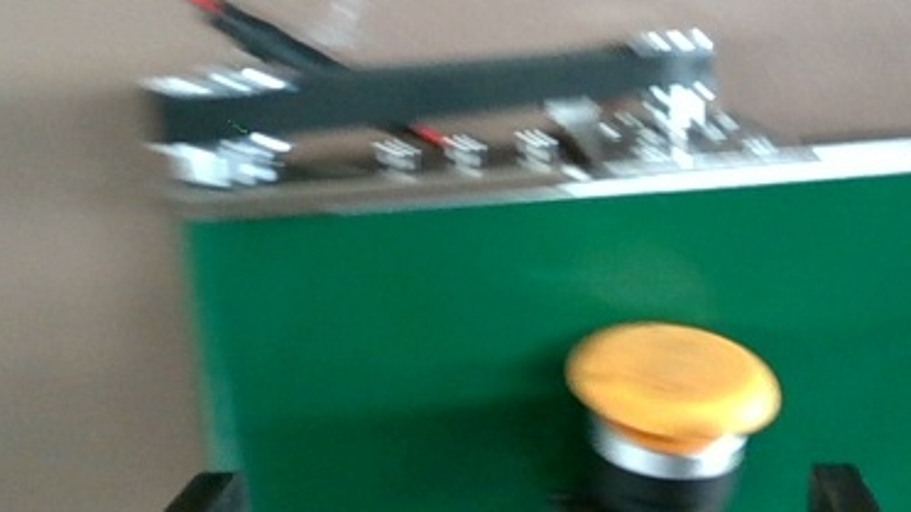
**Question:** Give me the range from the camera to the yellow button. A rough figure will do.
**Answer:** 19 cm

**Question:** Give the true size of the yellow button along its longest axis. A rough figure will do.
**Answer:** 4 cm

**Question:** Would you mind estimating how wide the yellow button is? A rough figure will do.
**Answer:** 3 cm

